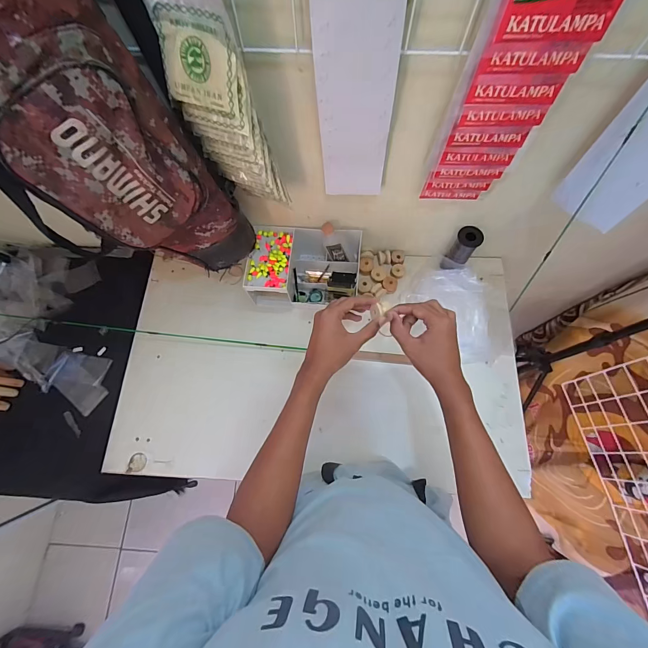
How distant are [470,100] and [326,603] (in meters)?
0.501

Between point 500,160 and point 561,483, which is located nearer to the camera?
point 500,160

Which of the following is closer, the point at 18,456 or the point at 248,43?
the point at 248,43

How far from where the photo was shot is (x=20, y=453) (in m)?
0.621

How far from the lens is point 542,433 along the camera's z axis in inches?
41.43

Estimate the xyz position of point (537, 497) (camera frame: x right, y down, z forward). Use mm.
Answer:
(684, 557, 1038)

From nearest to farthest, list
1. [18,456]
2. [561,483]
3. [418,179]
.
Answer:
1. [418,179]
2. [18,456]
3. [561,483]

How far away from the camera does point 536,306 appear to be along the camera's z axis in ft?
3.198

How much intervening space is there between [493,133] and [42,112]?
0.493 m

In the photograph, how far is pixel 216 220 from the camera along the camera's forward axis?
20.57 inches

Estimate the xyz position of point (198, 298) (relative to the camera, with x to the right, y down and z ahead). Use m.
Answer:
(-0.291, -0.058, 0.753)

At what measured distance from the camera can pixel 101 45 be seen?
0.298 metres

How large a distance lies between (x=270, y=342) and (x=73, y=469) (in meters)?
0.452

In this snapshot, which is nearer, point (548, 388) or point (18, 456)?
point (18, 456)

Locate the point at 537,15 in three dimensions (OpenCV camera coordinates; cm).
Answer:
(19.4, -28.0, 29.4)

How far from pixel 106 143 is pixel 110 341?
1.600 ft

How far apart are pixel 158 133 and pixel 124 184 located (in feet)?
0.240

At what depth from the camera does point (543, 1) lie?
0.939 ft

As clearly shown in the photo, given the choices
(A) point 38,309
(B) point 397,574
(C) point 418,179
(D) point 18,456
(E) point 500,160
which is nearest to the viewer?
(B) point 397,574

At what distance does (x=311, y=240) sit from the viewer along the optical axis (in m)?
0.763

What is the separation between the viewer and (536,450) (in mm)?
1065

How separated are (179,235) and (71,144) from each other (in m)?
0.209

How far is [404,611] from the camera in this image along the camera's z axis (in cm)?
21.8
